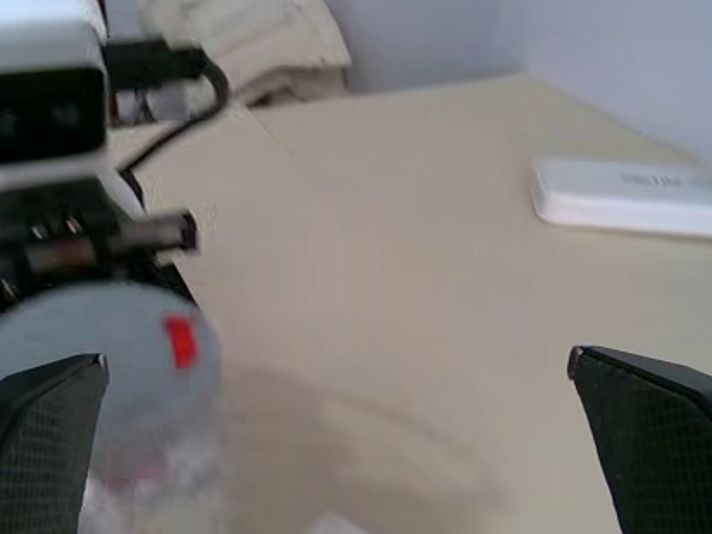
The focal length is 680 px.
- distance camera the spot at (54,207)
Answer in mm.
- Maybe 198 mm.
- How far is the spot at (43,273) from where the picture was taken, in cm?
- Around 18.5 cm.
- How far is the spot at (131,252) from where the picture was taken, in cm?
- It's roughly 19.9 cm from the lens.
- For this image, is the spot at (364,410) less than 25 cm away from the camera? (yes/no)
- No.
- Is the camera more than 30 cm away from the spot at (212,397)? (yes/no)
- No.
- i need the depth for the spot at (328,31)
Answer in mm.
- It's roughly 1231 mm from the lens.
